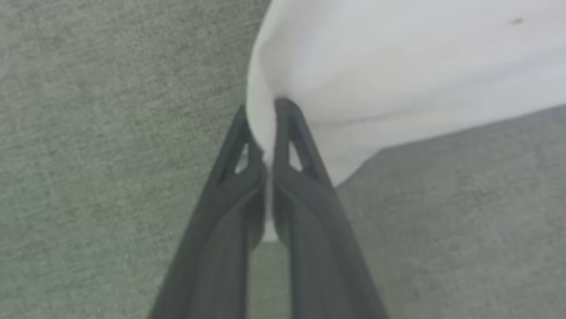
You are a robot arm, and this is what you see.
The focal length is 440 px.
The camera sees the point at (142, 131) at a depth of 4.7 inches.
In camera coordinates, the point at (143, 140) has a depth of 4.7 inches.
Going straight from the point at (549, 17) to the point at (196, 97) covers 3.7 inches.
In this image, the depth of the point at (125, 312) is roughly 5.1 inches.
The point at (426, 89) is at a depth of 4.4 inches.
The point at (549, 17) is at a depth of 4.3 inches.
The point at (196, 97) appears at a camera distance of 4.6 inches.
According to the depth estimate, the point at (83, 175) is 4.8 inches from the camera.
